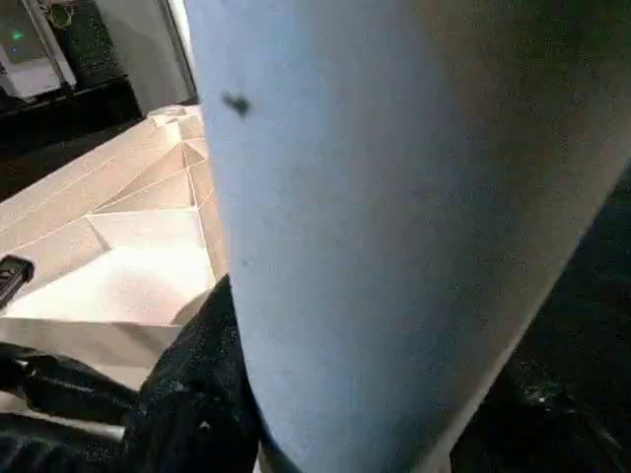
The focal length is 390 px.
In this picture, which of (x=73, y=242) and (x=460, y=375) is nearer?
(x=460, y=375)

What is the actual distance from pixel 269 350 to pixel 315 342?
1.0 centimetres

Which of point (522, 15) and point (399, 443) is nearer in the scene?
point (522, 15)

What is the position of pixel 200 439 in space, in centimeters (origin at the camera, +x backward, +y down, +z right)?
(-6.1, 3.1, -1.8)

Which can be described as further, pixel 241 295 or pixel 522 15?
pixel 241 295

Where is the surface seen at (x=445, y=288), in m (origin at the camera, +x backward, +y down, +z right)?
(-0.049, 0.006, 0.016)

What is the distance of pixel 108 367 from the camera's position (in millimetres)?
194

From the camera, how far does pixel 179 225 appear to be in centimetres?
30.0

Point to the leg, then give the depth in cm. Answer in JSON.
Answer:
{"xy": [395, 227], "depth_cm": 4.5}

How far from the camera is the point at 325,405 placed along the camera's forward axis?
0.06 meters

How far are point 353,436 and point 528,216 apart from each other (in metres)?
0.05

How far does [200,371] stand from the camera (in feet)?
0.23

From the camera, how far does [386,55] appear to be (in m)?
0.04

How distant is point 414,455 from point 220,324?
0.04 m

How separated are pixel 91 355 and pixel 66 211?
0.657 feet

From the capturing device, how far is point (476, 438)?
0.08m

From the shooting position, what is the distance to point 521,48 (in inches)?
1.37

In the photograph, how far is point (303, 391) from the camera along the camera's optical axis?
6.3 centimetres
